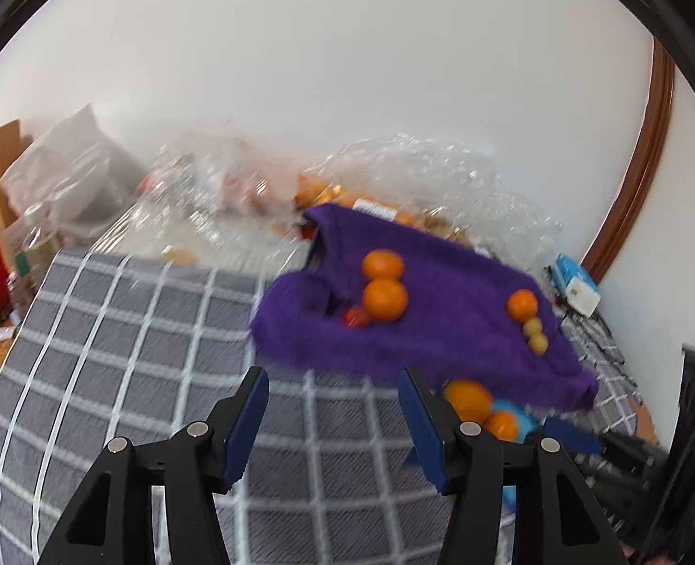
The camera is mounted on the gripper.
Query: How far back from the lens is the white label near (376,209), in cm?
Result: 37.8 cm
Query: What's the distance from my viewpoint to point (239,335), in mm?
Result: 198 mm
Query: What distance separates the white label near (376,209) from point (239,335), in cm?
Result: 25.5 cm
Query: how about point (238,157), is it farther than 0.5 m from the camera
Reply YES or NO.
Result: NO
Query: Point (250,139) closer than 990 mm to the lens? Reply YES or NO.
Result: YES
